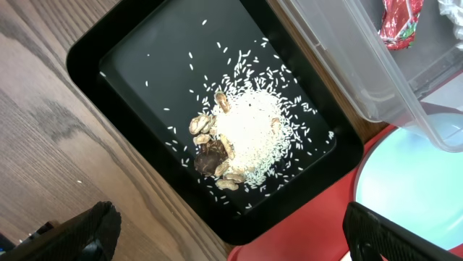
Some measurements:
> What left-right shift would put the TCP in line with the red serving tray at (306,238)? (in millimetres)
100 millimetres to the right
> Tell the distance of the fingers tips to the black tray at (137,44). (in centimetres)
22.4 centimetres
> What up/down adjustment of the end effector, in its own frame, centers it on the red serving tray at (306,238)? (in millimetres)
192 millimetres down
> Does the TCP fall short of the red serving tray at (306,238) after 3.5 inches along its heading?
yep
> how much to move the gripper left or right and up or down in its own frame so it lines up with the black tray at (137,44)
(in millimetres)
101 millimetres to the left; 46 millimetres up
